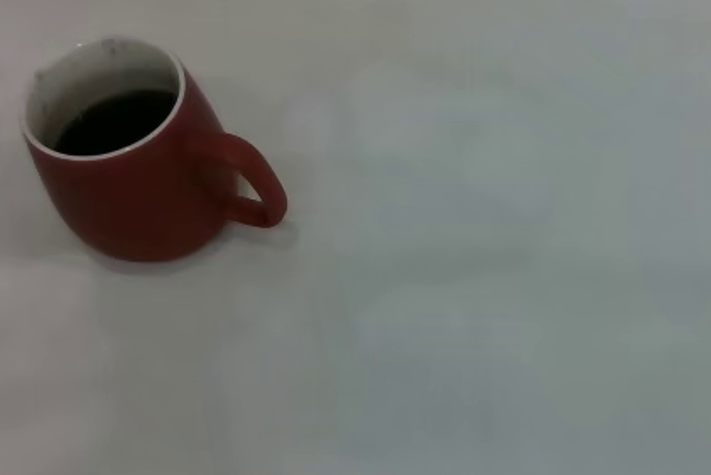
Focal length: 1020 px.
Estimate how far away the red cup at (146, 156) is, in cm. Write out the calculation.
Actual size ≈ 10.0 cm
Edge pixels: (70, 224), (208, 103)
Size in the image = √((208 - 70)² + (224 - 103)²) = 184 px
Depth = focal length · actual size / size in the image = 1020 · 10.0 / 184 = 55.4 cm
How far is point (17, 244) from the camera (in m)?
0.578
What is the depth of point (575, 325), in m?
0.553
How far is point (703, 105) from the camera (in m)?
0.625
